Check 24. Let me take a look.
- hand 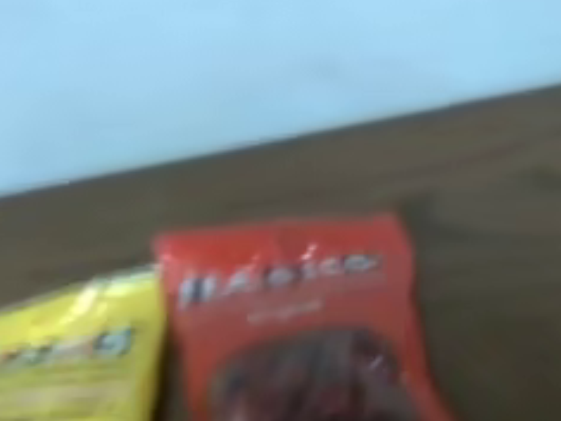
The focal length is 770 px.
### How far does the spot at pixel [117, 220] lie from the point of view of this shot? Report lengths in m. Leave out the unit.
0.409

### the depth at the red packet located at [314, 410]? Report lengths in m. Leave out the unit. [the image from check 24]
0.284

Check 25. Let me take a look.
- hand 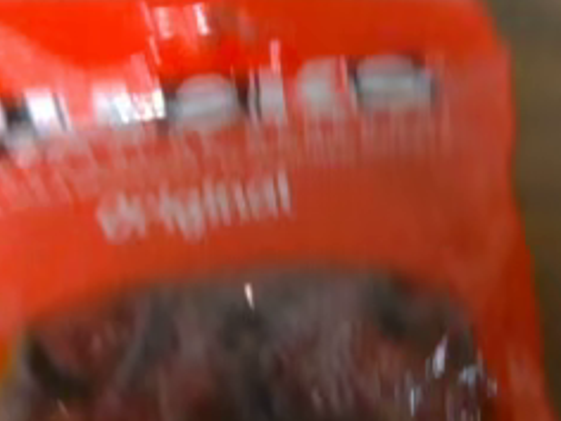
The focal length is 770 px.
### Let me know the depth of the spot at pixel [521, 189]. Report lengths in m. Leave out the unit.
0.157

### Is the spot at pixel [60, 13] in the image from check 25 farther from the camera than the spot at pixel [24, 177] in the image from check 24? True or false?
false

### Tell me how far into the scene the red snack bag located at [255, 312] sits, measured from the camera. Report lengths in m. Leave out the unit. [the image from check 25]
0.116

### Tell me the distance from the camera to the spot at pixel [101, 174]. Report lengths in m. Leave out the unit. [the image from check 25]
0.134

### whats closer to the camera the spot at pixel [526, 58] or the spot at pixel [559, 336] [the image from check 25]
spot at pixel [559, 336]

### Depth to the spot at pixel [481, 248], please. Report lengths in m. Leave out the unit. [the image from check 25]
0.122

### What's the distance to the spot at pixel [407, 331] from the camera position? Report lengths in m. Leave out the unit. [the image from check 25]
0.113

